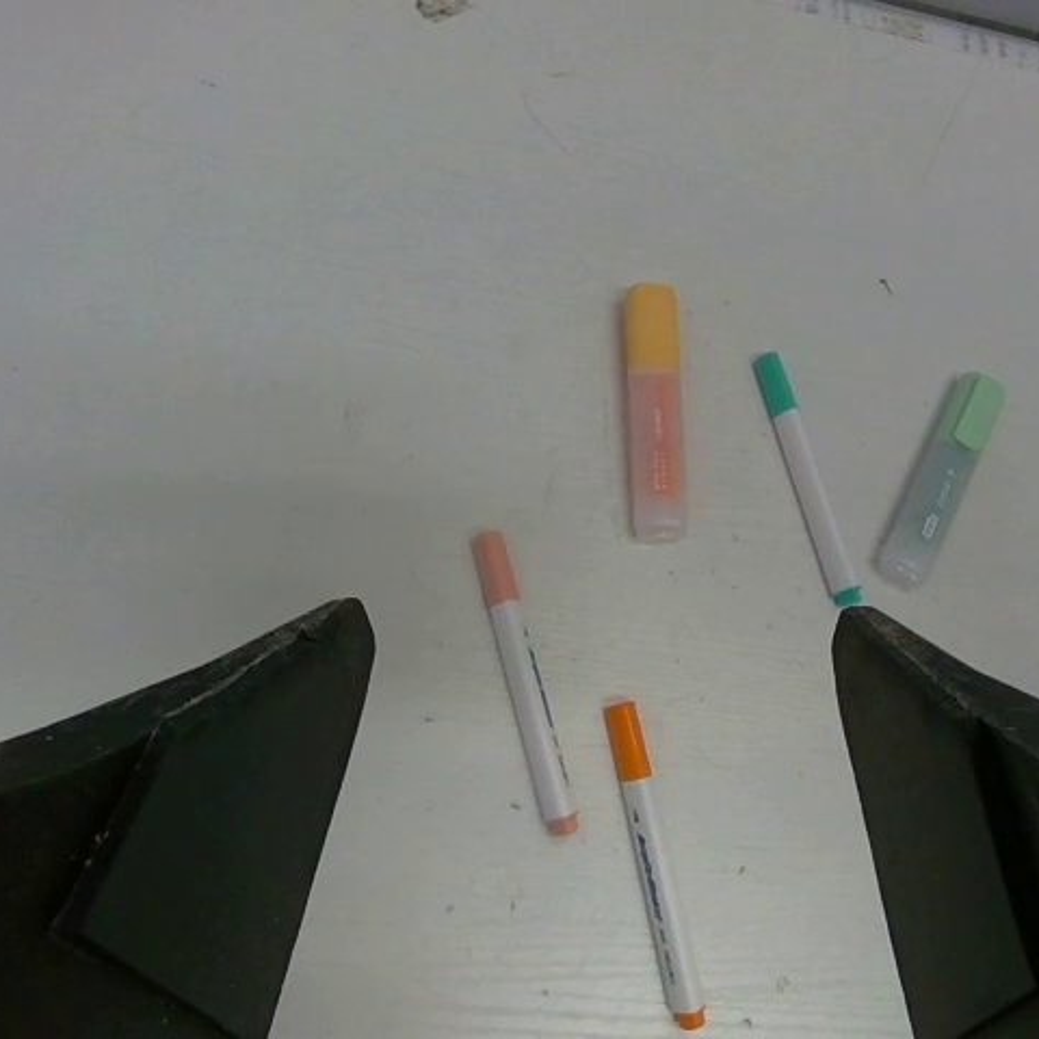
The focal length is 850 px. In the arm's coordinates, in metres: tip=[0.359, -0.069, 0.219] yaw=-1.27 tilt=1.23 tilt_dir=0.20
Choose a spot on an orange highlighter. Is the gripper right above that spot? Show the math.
Orange highlighter: at (652, 308)
Going straight down, the gripper lands at: (490, 733)
Error right in the image ≈ 0.059 m
Error up in the image ≈ 0.185 m
Image right, in the arm's axes = (cos(yaw), sin(yaw)) = (cos(-1.27), sin(-1.27)) = (0.296, -0.955)
Image up, in the arm's axes = (-sin(yaw), cos(yaw)) = (0.955, 0.296)
Move = error right * image right + error up * image up = 0.059 * (0.296, -0.955) + 0.185 * (0.955, 0.296) = (0.194, -0.002) m
New position = tip + move = (0.359, -0.069) + (0.194, -0.002) = (0.553, -0.071) m
Length of the move = sqrt(0.194^2 + (-0.002)^2) = 0.194 m
Lined up (within 0.02 m)? 0.194 >= 0.02, so no
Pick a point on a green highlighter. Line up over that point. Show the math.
Green highlighter: at (975, 405)
Going straight down, the gripper lands at: (490, 733)
Error right in the image ≈ 0.220 m
Error up in the image ≈ 0.156 m
Image right, in the arm's axes = (cos(yaw), sin(yaw)) = (cos(-1.27), sin(-1.27)) = (0.296, -0.955)
Image up, in the arm's axes = (-sin(yaw), cos(yaw)) = (0.955, 0.296)
Move = error right * image right + error up * image up = 0.220 * (0.296, -0.955) + 0.156 * (0.955, 0.296) = (0.214, -0.164) m
New position = tip + move = (0.359, -0.069) + (0.214, -0.164) = (0.573, -0.233) m
Length of the move = sqrt(0.214^2 + (-0.164)^2) = 0.270 m
Lined up to begin with (within 0.02 m)? 0.270 >= 0.02, so no
